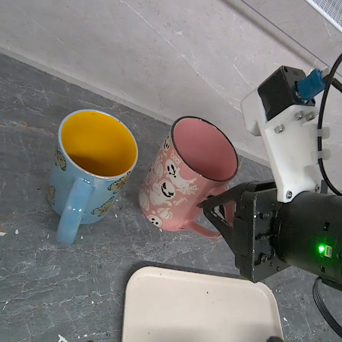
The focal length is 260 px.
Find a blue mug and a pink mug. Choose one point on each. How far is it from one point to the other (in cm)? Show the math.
Blue mug: pixel (89, 177), depth ≈ 26.0 cm
Pink mug: pixel (188, 168), depth ≈ 26.3 cm
Gap in the image plane ≈ 10.0 cm
Depth gap = 26.3 − 26.0 = 0.3 cm
Total distance = √(gap in the image plane² + depth gap²) = √(10.0² + 0.3²) = 10.0 cm
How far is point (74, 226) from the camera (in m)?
0.261
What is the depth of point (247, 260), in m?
0.198
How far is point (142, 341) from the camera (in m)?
0.322
